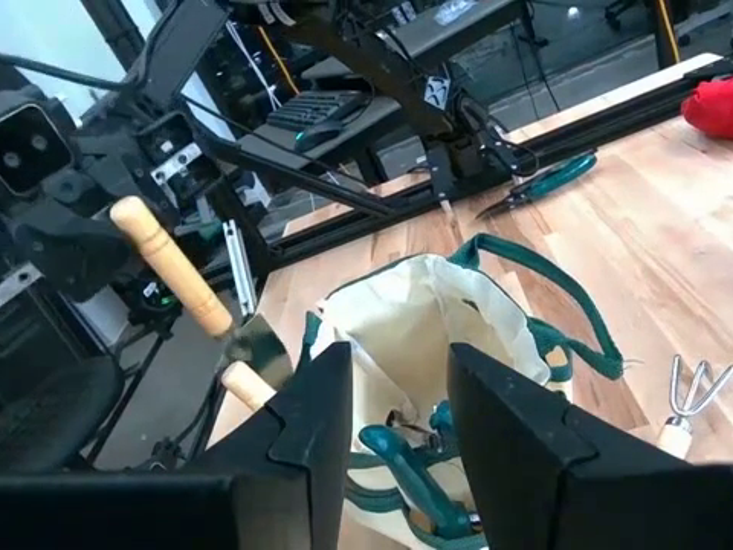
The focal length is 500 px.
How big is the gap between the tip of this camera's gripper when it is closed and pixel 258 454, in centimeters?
5.5

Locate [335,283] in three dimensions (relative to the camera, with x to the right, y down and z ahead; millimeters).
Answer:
(-45, 12, 703)

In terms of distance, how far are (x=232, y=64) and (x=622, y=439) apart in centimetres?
385.1

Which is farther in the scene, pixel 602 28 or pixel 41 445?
pixel 602 28

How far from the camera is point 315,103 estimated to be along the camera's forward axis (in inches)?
53.55

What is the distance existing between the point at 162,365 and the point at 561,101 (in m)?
3.045

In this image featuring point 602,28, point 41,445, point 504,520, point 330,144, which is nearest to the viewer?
point 504,520

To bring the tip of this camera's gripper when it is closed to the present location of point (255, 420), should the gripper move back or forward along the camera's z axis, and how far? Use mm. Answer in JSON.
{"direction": "back", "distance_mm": 41}

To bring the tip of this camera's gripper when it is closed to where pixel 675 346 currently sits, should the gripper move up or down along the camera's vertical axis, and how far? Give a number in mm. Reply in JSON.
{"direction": "down", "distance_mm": 37}

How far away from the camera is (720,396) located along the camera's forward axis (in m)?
0.339

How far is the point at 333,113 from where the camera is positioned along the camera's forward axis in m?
1.183

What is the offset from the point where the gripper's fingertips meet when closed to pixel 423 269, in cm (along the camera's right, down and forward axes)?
(3.4, -2.3, 26.1)

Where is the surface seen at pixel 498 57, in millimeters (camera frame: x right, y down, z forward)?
(1054, -1740, 3947)

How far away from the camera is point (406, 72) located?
2.007 feet

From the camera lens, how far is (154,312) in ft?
2.929

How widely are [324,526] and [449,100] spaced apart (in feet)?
2.210

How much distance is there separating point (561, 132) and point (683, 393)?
50.4cm

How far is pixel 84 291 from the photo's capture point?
290mm

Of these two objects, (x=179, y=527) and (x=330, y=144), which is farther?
(x=330, y=144)

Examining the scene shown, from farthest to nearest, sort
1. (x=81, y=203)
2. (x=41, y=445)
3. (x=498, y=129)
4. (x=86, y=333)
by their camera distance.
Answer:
(x=86, y=333), (x=41, y=445), (x=498, y=129), (x=81, y=203)

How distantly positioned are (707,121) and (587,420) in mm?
643

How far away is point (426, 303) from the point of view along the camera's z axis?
37.4 centimetres

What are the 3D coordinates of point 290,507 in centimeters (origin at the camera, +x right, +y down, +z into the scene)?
(-0.8, 2.3, 4.9)

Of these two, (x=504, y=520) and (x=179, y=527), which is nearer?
(x=179, y=527)

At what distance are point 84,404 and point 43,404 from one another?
20.9cm

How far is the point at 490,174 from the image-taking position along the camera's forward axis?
732 millimetres

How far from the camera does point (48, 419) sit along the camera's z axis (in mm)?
1378
